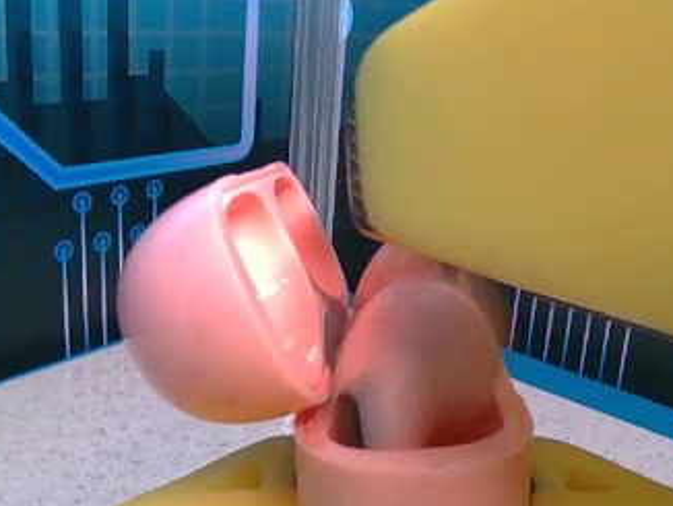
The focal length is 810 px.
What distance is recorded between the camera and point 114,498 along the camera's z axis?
0.519 meters

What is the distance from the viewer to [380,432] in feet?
0.235

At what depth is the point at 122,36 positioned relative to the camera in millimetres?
681

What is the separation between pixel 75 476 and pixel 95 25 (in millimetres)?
350

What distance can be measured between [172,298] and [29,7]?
61.3cm

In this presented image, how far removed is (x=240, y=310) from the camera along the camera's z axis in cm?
7.2

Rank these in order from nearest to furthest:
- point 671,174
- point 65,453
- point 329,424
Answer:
1. point 671,174
2. point 329,424
3. point 65,453

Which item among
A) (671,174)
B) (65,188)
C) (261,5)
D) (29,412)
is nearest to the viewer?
(671,174)

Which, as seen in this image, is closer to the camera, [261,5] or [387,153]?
[387,153]

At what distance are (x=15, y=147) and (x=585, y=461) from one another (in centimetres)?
62.7

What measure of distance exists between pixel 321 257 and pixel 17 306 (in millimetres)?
637

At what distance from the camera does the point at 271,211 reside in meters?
0.087

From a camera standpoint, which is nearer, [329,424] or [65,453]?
[329,424]

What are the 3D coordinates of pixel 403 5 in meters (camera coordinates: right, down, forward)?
(0.066, -0.242, 0.769)

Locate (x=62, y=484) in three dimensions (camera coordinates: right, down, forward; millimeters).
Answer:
(-171, 145, 532)

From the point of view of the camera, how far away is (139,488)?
532 mm

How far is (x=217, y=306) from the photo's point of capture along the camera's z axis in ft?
0.238

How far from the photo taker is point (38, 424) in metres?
0.599

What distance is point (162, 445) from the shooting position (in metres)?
0.579

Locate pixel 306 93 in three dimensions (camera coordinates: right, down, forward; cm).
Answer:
(-3.0, -16.7, 83.8)

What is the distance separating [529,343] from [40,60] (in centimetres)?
49.0

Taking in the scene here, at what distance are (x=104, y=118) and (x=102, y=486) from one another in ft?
1.007

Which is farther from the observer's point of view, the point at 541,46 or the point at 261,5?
the point at 261,5
